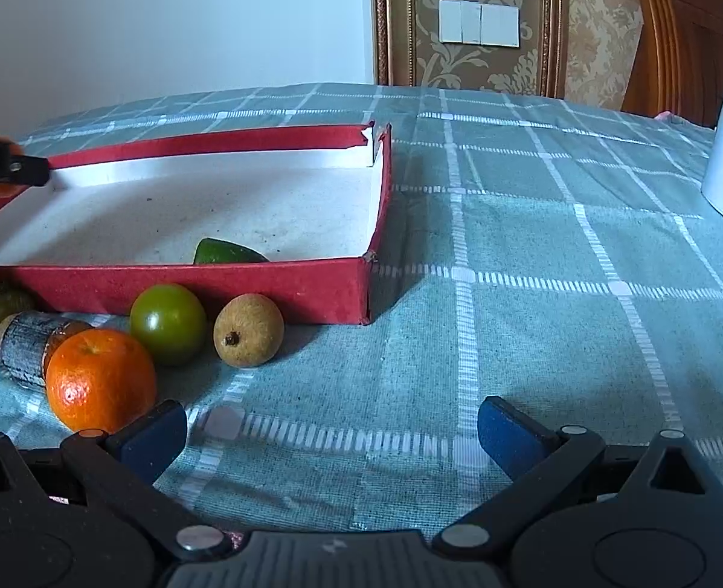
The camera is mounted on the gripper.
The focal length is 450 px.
the green tomato @ [167, 323] camera distance:
162 millimeters
the green tomato @ [167, 323] distance from the red box @ [156, 275]:
31 millimeters
the brown pear-like fruit @ [249, 329] observed depth:
169 millimeters
camera-nearest of pixel [375, 43] and pixel [679, 208]:
pixel [679, 208]
distance the brown pear-like fruit @ [249, 329] to pixel [289, 376]:
25 millimeters
pixel [636, 552] vs pixel [173, 317] nearer camera:
pixel [636, 552]
the red box @ [156, 275] camera distance:
182 millimeters
depth of the green fruit @ [226, 252]:
195 millimeters
